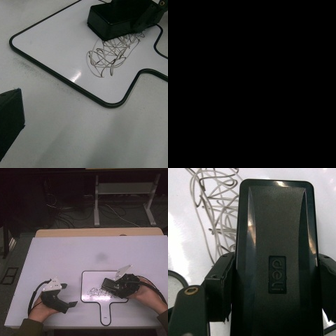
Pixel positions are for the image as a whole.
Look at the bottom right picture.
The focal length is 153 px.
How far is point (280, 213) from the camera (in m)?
0.081
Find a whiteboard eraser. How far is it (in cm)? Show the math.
Location: (274, 259)
Opposite edges: (236, 257), (316, 257)
Size in pixels = 316 - 236 = 80 px
True size ≈ 4.1 cm
Depth = focal length * true size / size in pixels = 153 * 4.1 / 80 = 7.8 cm
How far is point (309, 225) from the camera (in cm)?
8.0
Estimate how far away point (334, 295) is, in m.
0.065
